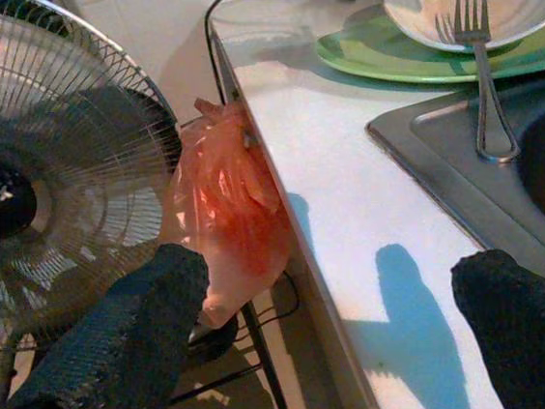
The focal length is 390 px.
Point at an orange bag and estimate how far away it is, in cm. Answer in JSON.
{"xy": [232, 202], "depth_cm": 48.7}
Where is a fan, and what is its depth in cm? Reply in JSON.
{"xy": [67, 185], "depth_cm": 50.7}
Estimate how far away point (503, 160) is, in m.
0.203
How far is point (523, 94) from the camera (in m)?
0.248
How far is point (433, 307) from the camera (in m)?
0.149
